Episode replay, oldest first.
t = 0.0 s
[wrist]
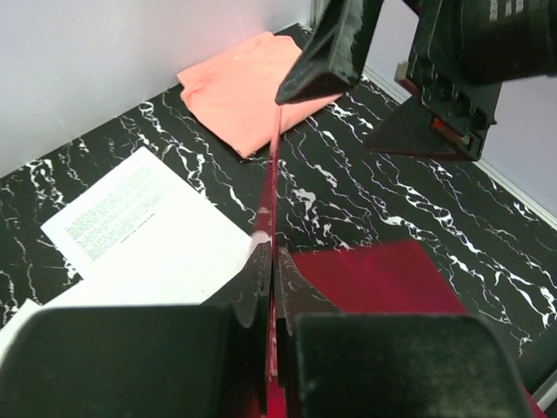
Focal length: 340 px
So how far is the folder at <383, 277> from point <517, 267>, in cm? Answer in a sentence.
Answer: As the crow flies, the folder at <383, 277> to point <517, 267> is 19.2 centimetres.
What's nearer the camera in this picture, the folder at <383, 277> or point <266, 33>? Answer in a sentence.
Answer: Depth-wise, of the folder at <383, 277> and point <266, 33>, the nearer is the folder at <383, 277>.
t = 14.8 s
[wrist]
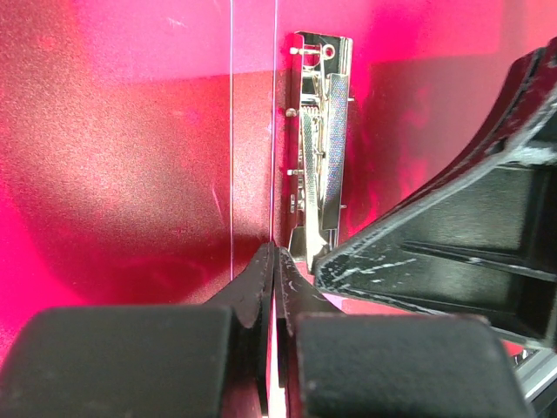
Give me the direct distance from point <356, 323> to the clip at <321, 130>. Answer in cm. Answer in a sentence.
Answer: The distance from point <356, 323> to the clip at <321, 130> is 11.9 centimetres.
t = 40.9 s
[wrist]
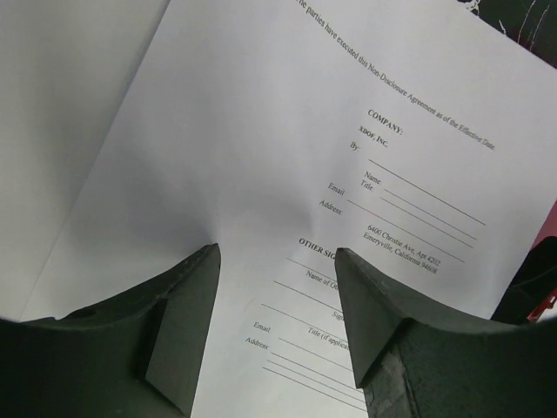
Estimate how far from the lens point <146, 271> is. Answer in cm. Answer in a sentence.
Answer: Measured from the camera, point <146, 271> is 13.9 centimetres away.
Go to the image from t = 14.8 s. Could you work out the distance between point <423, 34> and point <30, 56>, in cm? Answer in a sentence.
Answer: Measured point to point, point <423, 34> and point <30, 56> are 16.8 centimetres apart.
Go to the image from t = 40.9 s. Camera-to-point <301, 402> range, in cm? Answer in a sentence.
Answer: Point <301, 402> appears at a camera distance of 18.9 centimetres.
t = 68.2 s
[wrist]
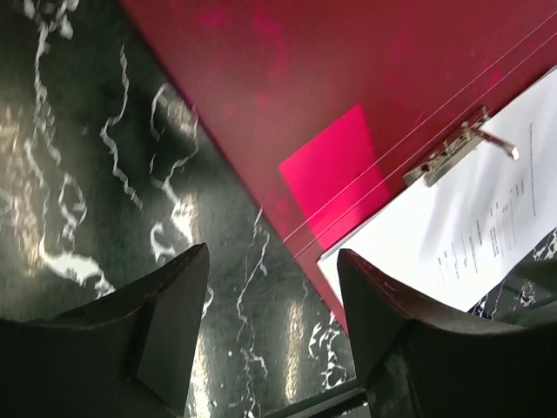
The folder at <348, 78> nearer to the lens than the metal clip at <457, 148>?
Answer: yes
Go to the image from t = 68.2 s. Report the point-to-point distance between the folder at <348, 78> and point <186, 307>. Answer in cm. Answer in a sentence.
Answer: The actual distance between the folder at <348, 78> and point <186, 307> is close to 18.0 centimetres.
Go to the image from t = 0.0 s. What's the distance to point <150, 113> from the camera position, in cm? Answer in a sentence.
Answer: Along the camera's viewing axis, point <150, 113> is 63.7 centimetres out.
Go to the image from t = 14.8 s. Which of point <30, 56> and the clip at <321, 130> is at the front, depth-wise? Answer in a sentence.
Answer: Weighing point <30, 56> against the clip at <321, 130> for camera distance, the nearer is point <30, 56>.
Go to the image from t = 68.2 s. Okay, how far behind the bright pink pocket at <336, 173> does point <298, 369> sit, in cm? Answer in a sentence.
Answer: The depth gap between the bright pink pocket at <336, 173> and the farther point <298, 369> is 5.4 centimetres.
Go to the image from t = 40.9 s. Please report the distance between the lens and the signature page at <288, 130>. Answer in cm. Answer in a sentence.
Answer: The camera is separated from the signature page at <288, 130> by 15.0 centimetres.
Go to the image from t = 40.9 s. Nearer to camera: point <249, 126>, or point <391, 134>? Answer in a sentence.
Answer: Of point <249, 126> and point <391, 134>, nearest the camera position is point <249, 126>.
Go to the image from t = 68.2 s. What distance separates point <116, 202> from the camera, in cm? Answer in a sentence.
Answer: The depth of point <116, 202> is 18.5 centimetres.
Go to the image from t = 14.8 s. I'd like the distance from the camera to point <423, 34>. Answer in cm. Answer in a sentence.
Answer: The depth of point <423, 34> is 16.9 centimetres.
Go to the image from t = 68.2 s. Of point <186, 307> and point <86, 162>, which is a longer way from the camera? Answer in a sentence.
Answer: Of point <186, 307> and point <86, 162>, the one farther from the camera is point <86, 162>.
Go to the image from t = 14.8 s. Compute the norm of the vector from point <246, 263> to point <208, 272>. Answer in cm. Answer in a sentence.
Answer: Measured in 3D, the distance from point <246, 263> to point <208, 272> is 2.9 centimetres.
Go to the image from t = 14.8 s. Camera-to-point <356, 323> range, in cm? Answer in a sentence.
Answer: The range from the camera to point <356, 323> is 4.1 centimetres.
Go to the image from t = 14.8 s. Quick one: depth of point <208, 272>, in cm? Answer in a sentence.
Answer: From the lens, point <208, 272> is about 14.2 centimetres away.
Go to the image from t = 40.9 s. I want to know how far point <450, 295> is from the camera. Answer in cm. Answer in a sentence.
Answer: Point <450, 295> appears at a camera distance of 18.7 centimetres.
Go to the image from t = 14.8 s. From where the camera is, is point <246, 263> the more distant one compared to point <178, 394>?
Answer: yes
